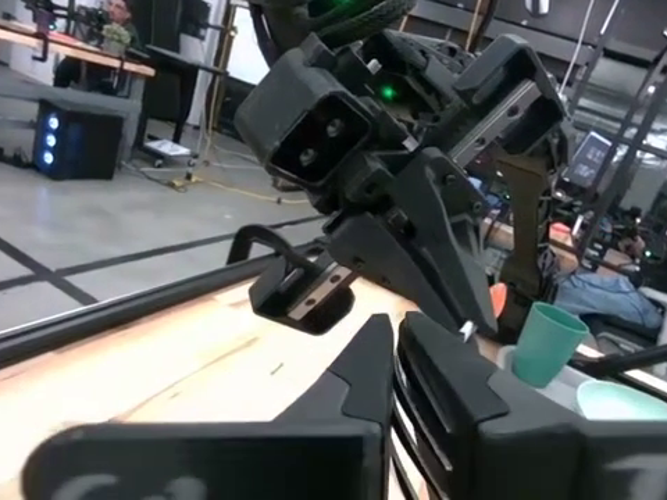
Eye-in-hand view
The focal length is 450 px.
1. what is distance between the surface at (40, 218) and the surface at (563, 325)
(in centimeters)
About 279.1cm
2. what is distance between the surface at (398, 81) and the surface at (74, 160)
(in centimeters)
About 346.9cm
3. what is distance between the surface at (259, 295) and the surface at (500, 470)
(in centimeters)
About 20.0cm
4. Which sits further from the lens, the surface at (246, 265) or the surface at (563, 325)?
The surface at (246, 265)
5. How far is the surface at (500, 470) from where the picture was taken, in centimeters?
About 4.9cm
